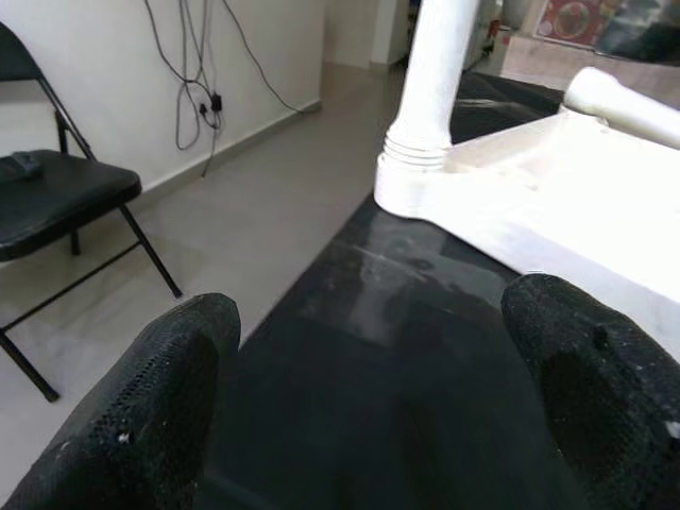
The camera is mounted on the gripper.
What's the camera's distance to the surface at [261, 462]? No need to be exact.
18 centimeters
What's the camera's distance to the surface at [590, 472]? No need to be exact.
7 centimeters
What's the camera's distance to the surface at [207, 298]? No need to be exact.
10 centimeters
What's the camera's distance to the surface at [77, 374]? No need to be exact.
99 centimeters
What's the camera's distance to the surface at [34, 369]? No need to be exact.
90 centimeters
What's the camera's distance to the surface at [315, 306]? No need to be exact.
26 centimeters
